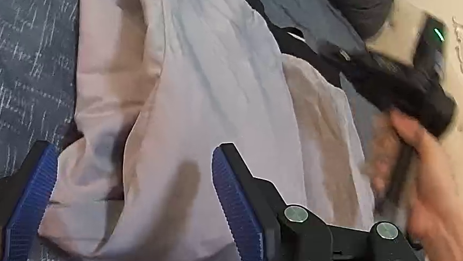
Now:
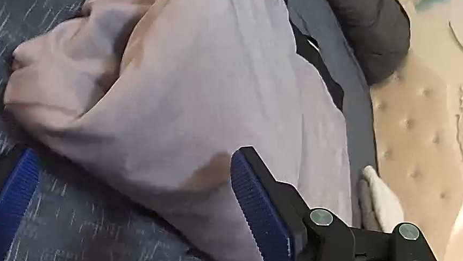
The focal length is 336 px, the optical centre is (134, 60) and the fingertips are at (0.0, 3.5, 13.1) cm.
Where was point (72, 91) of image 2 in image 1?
[90, 221]
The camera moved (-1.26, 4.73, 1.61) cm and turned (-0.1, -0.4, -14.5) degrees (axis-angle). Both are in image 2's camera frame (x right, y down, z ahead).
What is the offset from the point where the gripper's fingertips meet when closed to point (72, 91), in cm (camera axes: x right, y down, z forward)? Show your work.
In image 1: (90, 221)
Lens distortion: too large to triangulate
Depth ≈ 11.9 cm
Right of the camera = (x - centre x) * depth / focal length = (72 - 134) * 11.9 / 336 = -2.2 cm
Down from the camera = (y - centre y) * depth / focal length = (91 - 60) * 11.9 / 336 = 1.1 cm
Offset = (right, down, depth) - fingertips = (-2.2, 1.1, 11.9) - (0.0, 3.5, 13.1) = (-2.2, -2.4, -1.2) cm
Would the fingertips close on that exact spot? no
